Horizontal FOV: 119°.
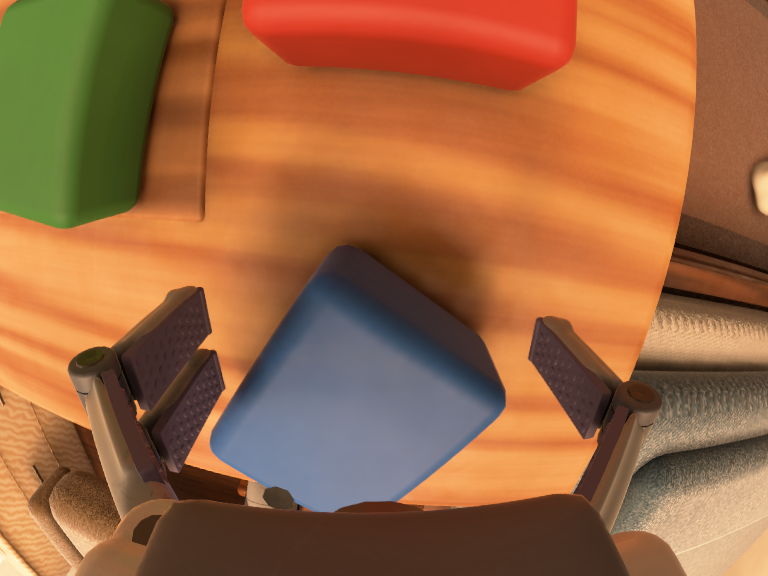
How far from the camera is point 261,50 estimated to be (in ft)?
0.460

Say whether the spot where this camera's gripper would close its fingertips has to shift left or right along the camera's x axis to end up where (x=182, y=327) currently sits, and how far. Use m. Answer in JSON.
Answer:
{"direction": "left", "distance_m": 0.060}

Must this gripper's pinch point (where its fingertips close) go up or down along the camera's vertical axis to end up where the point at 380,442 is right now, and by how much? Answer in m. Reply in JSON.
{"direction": "down", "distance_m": 0.040}

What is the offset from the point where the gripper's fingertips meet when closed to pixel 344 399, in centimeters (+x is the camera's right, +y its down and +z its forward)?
(-1.0, 2.0, -0.4)

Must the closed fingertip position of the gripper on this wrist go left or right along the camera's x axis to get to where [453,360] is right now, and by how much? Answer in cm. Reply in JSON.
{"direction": "right", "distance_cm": 2.8}

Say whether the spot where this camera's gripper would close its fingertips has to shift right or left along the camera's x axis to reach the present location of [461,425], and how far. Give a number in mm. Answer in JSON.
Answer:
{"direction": "right", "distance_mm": 33}

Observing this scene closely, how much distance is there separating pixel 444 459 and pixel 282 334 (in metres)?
0.081

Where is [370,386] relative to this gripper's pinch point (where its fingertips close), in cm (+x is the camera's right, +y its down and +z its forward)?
(-0.1, 1.5, -0.6)

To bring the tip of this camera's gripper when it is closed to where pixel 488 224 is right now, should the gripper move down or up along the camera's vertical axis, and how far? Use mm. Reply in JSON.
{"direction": "up", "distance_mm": 49}

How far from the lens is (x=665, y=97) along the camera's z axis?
13.6cm

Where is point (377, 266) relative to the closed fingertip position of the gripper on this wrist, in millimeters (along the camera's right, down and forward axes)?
(1, -28, 24)

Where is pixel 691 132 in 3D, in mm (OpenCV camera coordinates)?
(170, -86, 142)

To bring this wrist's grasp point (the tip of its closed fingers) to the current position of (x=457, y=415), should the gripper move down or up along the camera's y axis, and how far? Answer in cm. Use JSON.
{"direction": "down", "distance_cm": 2.7}

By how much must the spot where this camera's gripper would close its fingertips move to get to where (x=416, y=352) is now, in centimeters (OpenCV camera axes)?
(1.5, 0.2, -1.0)

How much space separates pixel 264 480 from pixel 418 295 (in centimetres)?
10.9

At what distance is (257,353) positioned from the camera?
0.191 meters

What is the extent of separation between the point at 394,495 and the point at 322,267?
0.337 feet

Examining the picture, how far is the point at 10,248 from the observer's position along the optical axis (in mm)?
177

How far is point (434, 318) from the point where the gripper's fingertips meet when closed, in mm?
30

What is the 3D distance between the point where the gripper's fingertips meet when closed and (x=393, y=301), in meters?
0.016
